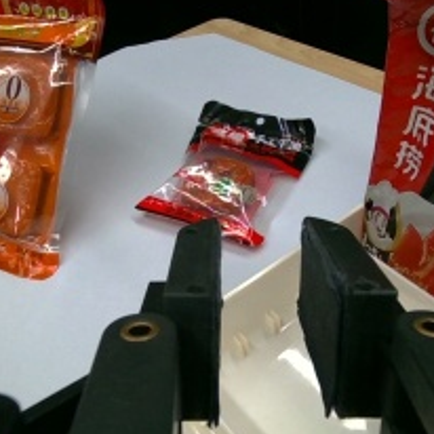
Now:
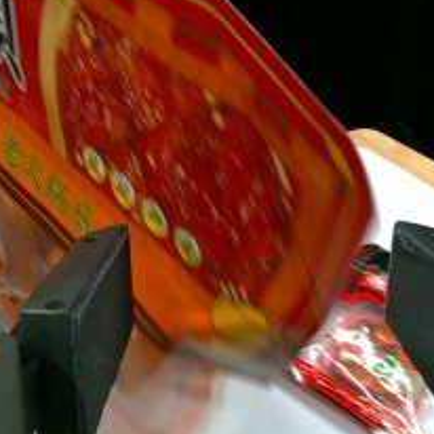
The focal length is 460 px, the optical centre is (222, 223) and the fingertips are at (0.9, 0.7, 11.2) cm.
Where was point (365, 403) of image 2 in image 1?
[208, 215]
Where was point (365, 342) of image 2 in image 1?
[206, 172]
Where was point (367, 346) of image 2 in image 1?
[207, 175]
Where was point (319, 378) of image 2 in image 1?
[171, 207]
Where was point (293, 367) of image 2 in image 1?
[150, 205]
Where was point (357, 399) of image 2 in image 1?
[201, 214]
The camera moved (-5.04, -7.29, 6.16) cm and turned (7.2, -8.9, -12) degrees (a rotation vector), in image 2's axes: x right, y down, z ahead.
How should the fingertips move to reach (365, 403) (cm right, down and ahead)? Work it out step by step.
Same point in image 1: (208, 215)
Lens distortion: small
With the camera's turn undone = (208, 215) rotated by (-7.2, 8.9, 12) degrees = (275, 278)
Parallax in y = 278 - 403 = -125 px
Pixels from centre = 278 - 223 = 55 px
Depth = (focal length * move down - pixels from centre * move ahead) / parallax = (460 * (-7.29) - 55 * 6.16) / (-125) = (-3353.4 - 338.8) / (-125) = -3692.2 / (-125) = 29.5 cm
Right of the camera ≈ 9.3 cm
Down from the camera ≈ 11.7 cm
Offset = (right, down, depth) - fingertips = (9.3, 11.7, 29.5) - (0.9, 0.7, 11.2) = (8.4, 11.0, 18.3) cm
Is that point where the fingertips would close? no
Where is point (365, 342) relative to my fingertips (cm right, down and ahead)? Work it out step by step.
Same point in image 1: (206, 172)
Lens distortion: small
With the camera's turn undone = (206, 172) rotated by (-7.2, 8.9, 12) degrees = (282, 235)
Parallax in y = 235 - 342 = -107 px
Pixels from centre = 235 - 223 = 12 px
Depth = (focal length * move down - pixels from centre * move ahead) / parallax = (460 * (-7.29) - 12 * 6.16) / (-107) = (-3353.4 - 73.92) / (-107) = -3427.32 / (-107) = 32.0 cm
Right of the camera = (x - centre x) * depth / focal length = (365 - 222) * 32.0 / 460 = 9.9 cm
Down from the camera = (y - centre y) * depth / focal length = (342 - 223) * 32.0 / 460 = 8.3 cm
Offset = (right, down, depth) - fingertips = (9.9, 8.3, 32.0) - (0.9, 0.7, 11.2) = (9.0, 7.6, 20.8) cm
Is that point where the fingertips would close? no
